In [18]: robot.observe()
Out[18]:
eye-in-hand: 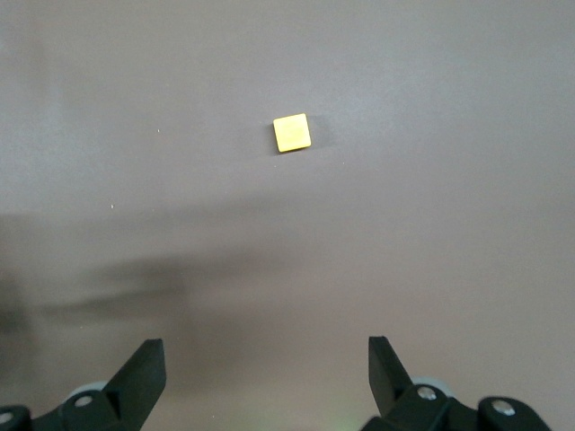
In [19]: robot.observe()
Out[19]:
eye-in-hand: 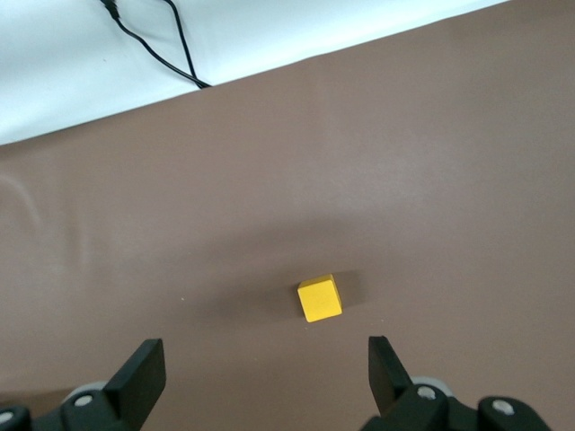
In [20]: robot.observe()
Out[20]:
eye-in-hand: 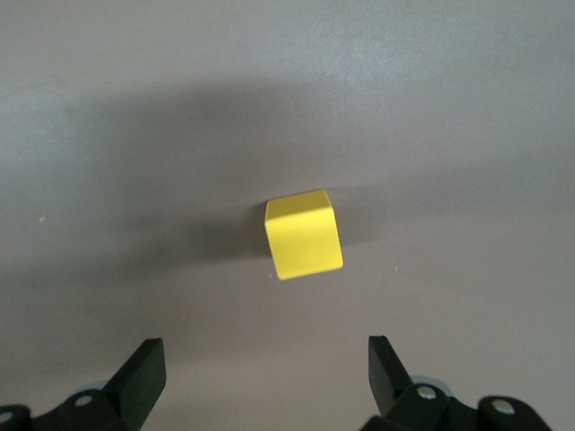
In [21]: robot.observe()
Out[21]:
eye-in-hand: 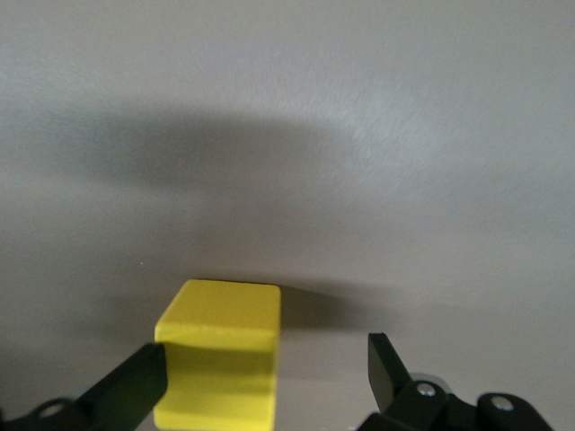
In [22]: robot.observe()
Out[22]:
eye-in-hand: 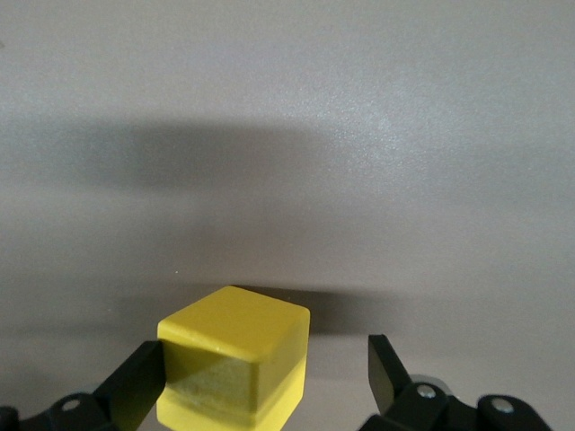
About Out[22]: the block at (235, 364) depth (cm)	13
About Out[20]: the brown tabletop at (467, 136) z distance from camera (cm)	27
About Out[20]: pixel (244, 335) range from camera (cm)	34
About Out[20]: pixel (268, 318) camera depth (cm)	33
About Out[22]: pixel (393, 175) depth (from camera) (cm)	17
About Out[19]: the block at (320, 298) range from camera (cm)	48
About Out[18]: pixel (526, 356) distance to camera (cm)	64
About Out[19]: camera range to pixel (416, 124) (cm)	50
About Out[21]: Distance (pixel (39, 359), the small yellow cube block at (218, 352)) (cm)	12
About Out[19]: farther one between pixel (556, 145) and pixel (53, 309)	pixel (53, 309)
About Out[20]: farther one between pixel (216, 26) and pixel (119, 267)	pixel (119, 267)
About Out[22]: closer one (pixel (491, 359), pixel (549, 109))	pixel (549, 109)
